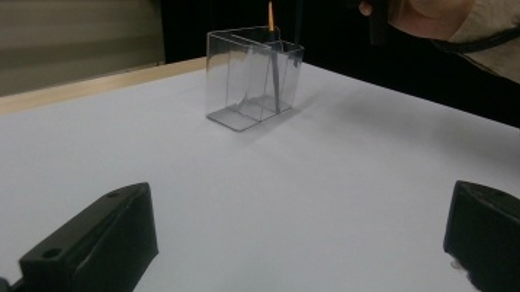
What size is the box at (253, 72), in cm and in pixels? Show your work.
Actual span: about 13.1 cm
Opposite edges: (251, 125), (256, 27)
Span in pixels = sqrt((256 - 251)^2 + (125 - 27)^2) = 98 px
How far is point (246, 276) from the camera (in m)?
0.212
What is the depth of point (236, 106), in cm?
36.6
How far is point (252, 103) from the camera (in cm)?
37.2
